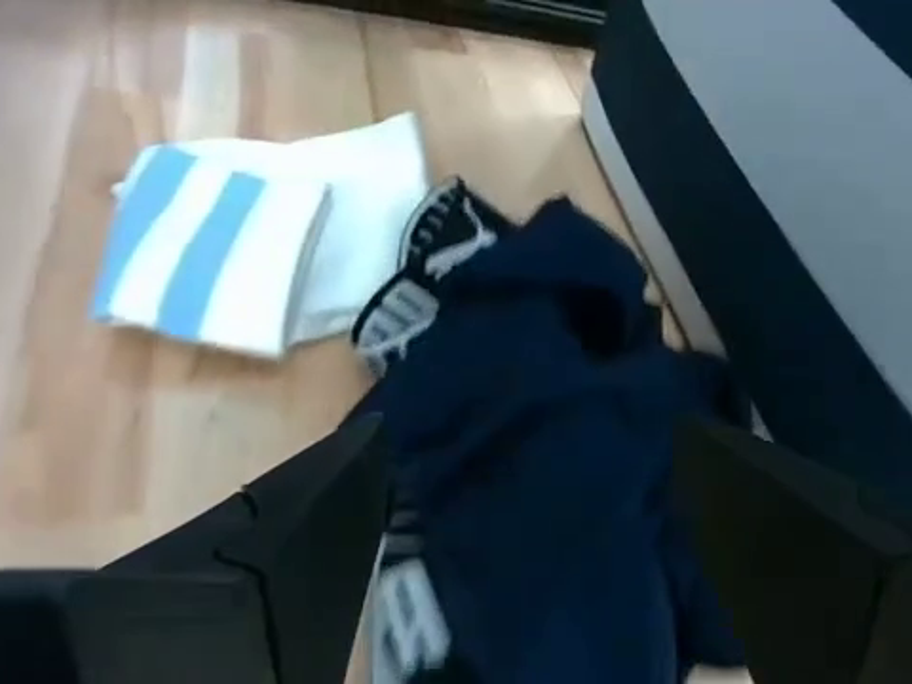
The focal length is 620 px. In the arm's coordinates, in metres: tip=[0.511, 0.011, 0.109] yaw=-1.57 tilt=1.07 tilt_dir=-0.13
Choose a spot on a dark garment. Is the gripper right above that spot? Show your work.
Dark garment: pixel (586, 392)
Spot straight below the gripper: (436, 627)
Error right in the picture ≈ 0.031 m
Error up in the picture ≈ 0.050 m
Picture right, in the arm's axes = (cos(yaw), sin(yaw)) = (cos(-1.57), sin(-1.57)) = (0.001, -1.000)
Picture up, in the arm's axes = (-sin(yaw), cos(yaw)) = (1.000, 0.001)
Move = error right × picture right + error up × picture up = 0.031 × (0.001, -1.000) + 0.050 × (1.000, 0.001) = (0.050, -0.031) m
New position = tip + move = (0.511, 0.011) + (0.050, -0.031) = (0.561, -0.020) m
Length of the move = √(0.050² + (-0.031)²) = 0.059 m
Lined up (within 0.02 m)? 0.059 ≥ 0.02, so no
